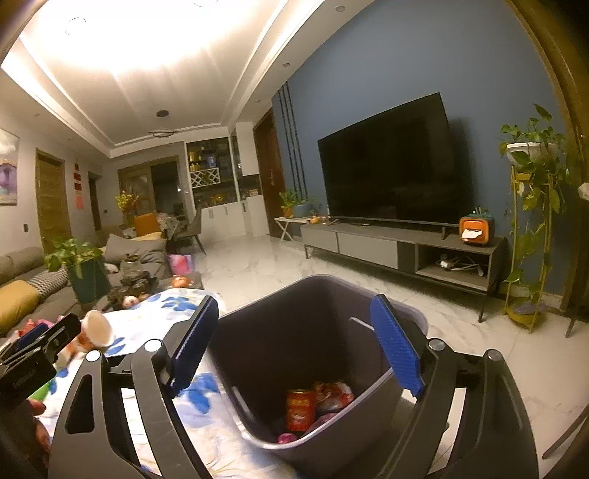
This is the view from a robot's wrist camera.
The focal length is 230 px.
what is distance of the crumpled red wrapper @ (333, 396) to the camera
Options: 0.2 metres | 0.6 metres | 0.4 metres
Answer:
0.4 metres
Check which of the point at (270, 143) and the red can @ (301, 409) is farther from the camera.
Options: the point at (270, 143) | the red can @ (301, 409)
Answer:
the point at (270, 143)
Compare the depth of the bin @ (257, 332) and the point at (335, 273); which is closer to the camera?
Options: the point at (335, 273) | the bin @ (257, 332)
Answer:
the bin @ (257, 332)
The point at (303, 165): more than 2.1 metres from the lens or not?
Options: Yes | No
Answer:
Yes
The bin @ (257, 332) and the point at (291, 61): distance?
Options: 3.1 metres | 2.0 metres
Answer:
3.1 metres
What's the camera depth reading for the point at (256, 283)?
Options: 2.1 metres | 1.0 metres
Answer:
2.1 metres
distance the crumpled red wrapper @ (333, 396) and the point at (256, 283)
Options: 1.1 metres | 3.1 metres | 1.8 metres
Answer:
1.8 metres
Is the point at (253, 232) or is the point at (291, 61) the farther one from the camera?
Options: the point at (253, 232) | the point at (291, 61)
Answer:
the point at (253, 232)
